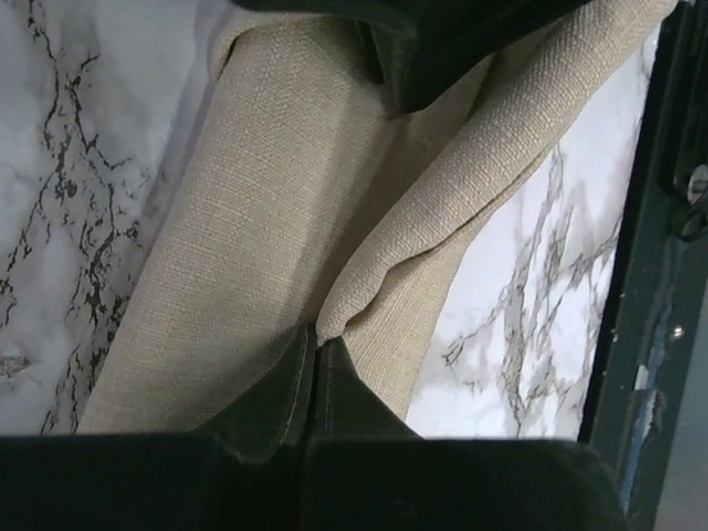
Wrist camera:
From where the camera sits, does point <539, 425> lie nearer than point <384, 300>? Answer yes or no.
No

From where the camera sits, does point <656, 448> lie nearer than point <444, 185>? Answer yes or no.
No

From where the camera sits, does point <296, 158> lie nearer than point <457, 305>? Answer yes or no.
Yes

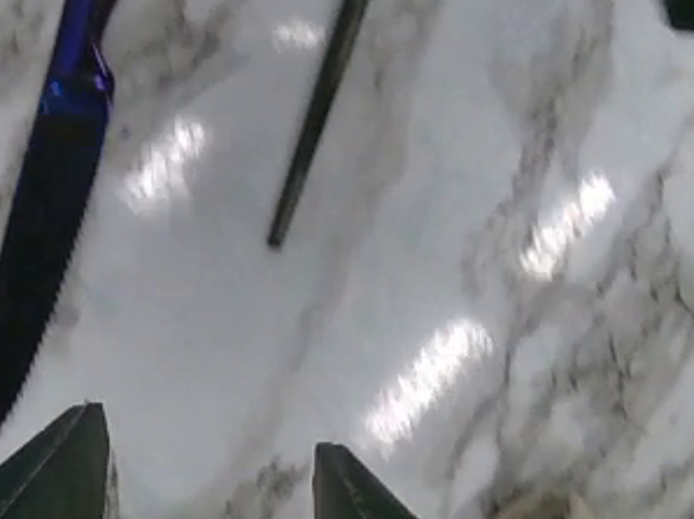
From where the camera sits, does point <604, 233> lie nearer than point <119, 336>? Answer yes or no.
No

